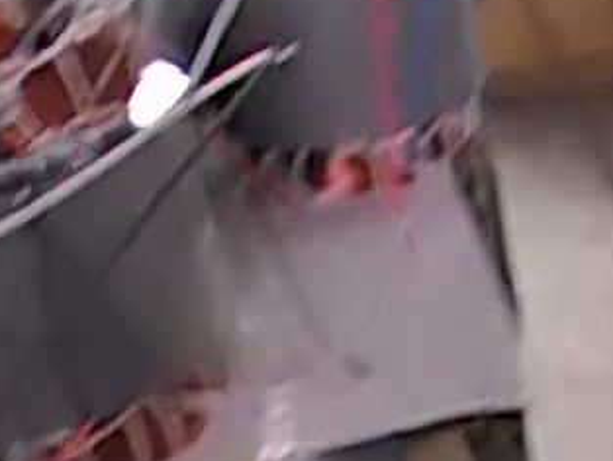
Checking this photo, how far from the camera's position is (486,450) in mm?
624

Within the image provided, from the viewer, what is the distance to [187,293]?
67.2cm

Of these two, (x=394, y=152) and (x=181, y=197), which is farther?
(x=394, y=152)

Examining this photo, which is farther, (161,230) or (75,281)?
(161,230)

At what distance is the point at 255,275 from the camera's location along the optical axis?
69.2cm

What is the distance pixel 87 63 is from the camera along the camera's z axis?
0.58 metres

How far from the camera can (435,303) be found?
0.71 metres

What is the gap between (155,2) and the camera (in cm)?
83.4

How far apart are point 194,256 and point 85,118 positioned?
10.7cm

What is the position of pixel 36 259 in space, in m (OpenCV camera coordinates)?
(-0.100, 0.011, 0.578)

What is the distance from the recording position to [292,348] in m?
0.69

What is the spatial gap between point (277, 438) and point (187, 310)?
68 millimetres

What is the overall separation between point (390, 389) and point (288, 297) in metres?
0.06

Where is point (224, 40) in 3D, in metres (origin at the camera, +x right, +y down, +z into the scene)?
(-0.045, -0.104, 0.833)

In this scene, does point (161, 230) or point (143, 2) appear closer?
point (161, 230)

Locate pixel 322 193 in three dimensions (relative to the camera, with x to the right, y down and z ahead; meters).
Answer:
(0.009, -0.021, 0.870)

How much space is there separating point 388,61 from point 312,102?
0.05 meters

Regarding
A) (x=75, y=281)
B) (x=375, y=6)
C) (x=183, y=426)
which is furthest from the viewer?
(x=375, y=6)

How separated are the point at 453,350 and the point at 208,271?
117 millimetres

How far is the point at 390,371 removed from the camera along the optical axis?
27.16 inches

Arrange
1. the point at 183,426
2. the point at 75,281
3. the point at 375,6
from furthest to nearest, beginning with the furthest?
the point at 375,6 → the point at 183,426 → the point at 75,281

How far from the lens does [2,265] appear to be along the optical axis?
58.4 centimetres
